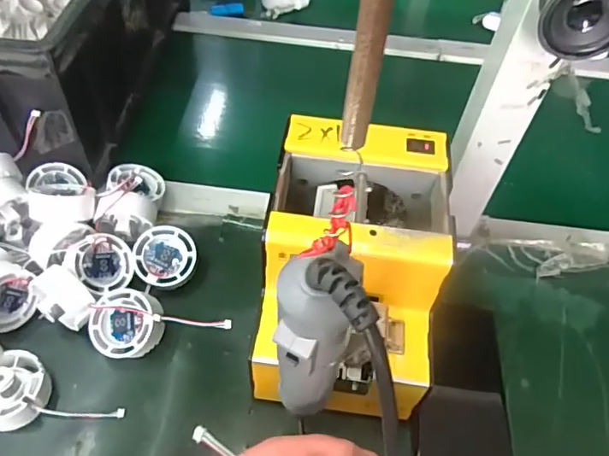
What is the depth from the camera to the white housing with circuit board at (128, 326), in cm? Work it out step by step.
Opposite edges: (87, 323), (165, 323)
Physical span across the view: about 6.4 cm
Span in pixels = 165 - 87 = 78 px
Focal length: about 520 px
Distance from the camera = focal length * physical span / span in pixels = 520 * 6.4 / 78 = 42.7 cm
